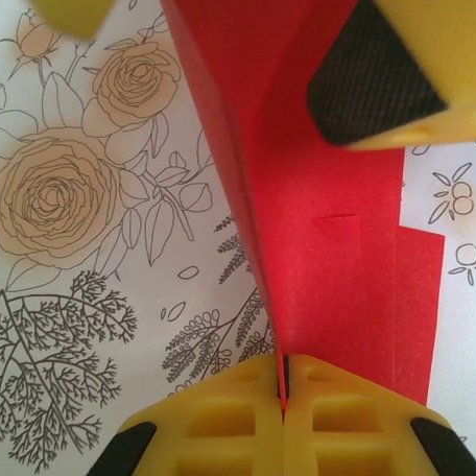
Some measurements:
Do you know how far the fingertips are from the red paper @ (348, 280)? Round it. 3 centimeters
